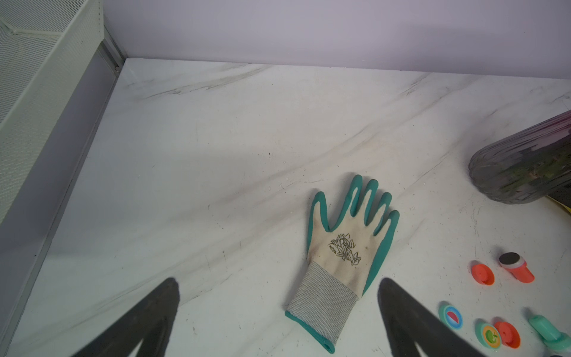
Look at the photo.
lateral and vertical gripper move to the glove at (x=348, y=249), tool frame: 96mm right, 129mm down
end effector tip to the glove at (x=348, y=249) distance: 218mm
